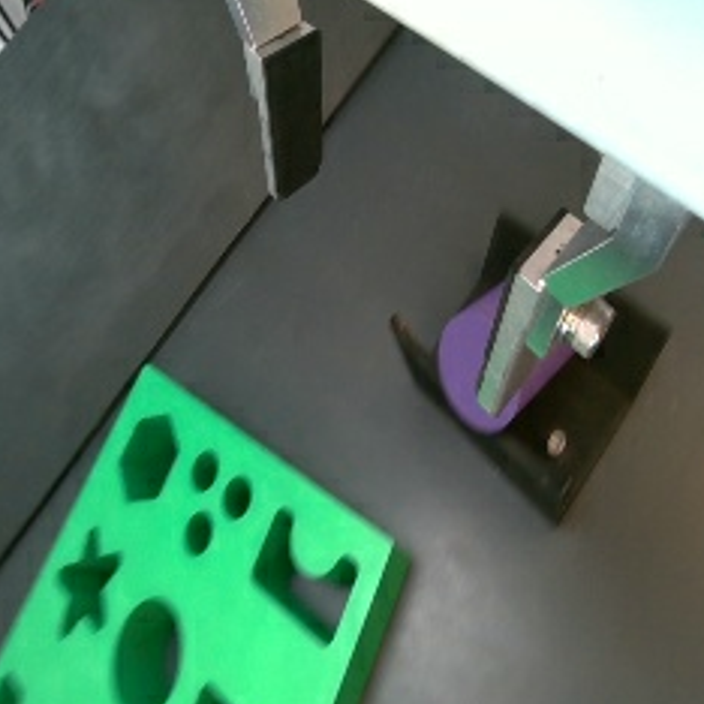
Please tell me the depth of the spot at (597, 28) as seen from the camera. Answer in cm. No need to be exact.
7 centimetres.
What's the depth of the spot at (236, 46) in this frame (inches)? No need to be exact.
17 inches.
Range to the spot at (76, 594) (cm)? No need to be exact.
34 centimetres.
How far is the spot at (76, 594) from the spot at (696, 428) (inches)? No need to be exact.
17 inches.
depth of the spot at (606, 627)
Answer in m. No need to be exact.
0.26 metres.
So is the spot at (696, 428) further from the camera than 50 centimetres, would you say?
No.
